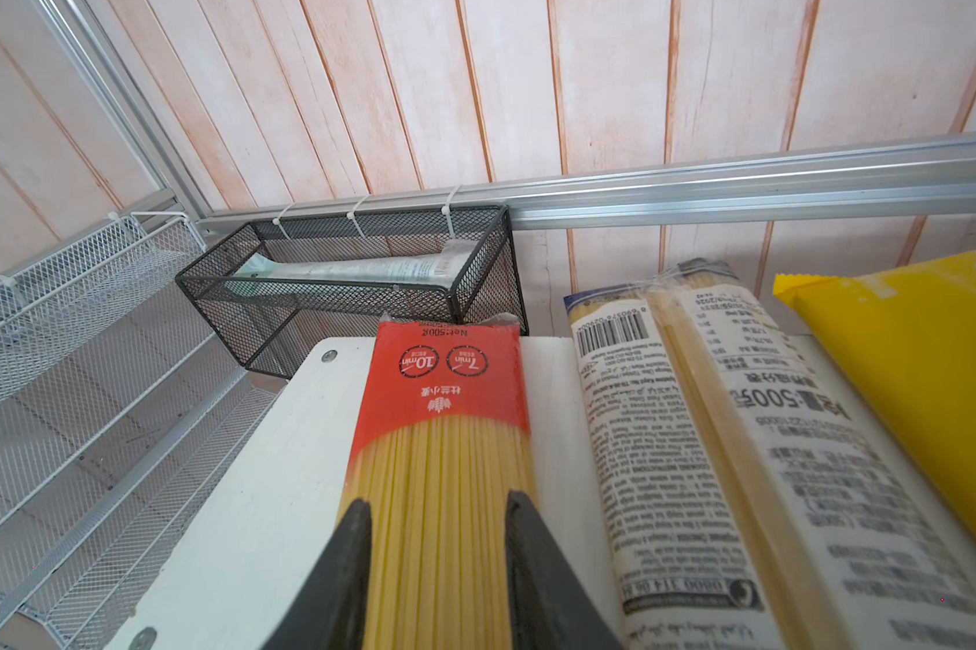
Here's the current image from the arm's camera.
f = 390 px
Query: how far forward must the claw go to be level with the long red plastic spaghetti bag at [444, 389]
Use centimeters.
Result: 8.1
Query: What's the horizontal offset of the long red plastic spaghetti bag at [444, 389] from the tool tip in this view? Use centimeters.
Result: 0.8 right
